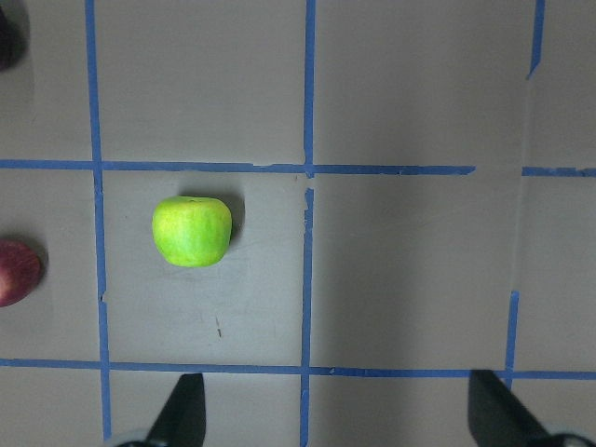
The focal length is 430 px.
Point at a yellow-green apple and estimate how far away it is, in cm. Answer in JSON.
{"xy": [192, 232], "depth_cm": 42.1}
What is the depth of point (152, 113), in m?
0.481
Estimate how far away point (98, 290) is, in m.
0.508
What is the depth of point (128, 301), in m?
0.509
